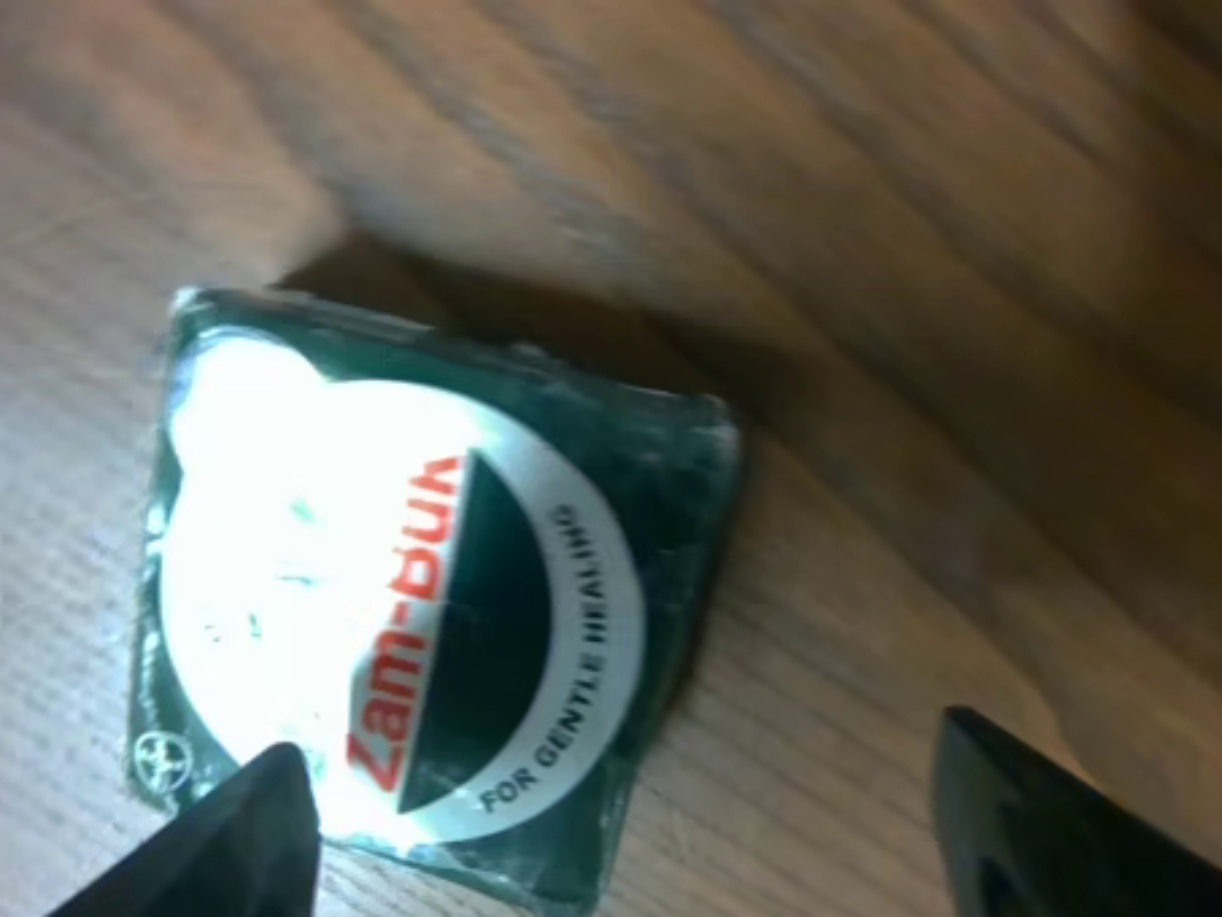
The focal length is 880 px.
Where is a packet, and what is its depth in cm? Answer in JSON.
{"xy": [435, 516], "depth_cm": 9.5}
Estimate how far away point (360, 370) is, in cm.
9.2
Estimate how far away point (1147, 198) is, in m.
0.10
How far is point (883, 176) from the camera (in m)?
0.11
